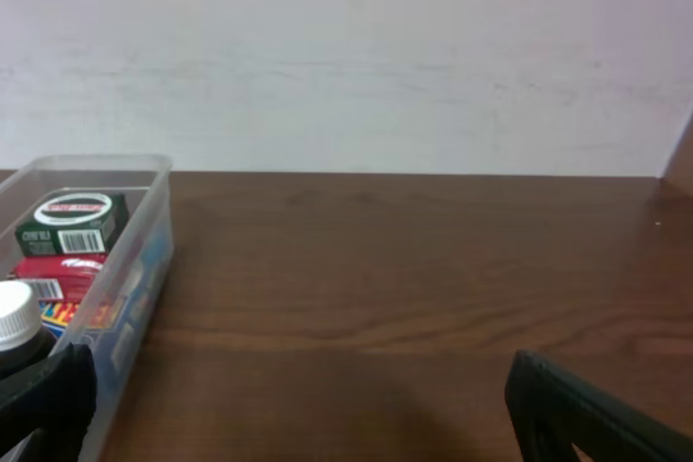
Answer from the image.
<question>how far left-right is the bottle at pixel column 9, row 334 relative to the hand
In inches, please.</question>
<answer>5 in left</answer>
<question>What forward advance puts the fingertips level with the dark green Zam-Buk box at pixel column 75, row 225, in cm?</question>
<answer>20 cm</answer>
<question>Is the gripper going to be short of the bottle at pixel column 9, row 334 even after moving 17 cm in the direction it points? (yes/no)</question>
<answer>No</answer>
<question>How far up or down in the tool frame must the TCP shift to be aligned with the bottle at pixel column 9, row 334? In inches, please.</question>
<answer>2 in down</answer>
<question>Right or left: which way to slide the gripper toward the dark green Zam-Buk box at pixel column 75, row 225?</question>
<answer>Left</answer>
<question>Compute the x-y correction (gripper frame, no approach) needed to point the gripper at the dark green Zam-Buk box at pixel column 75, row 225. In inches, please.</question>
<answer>7 in left and 2 in down</answer>
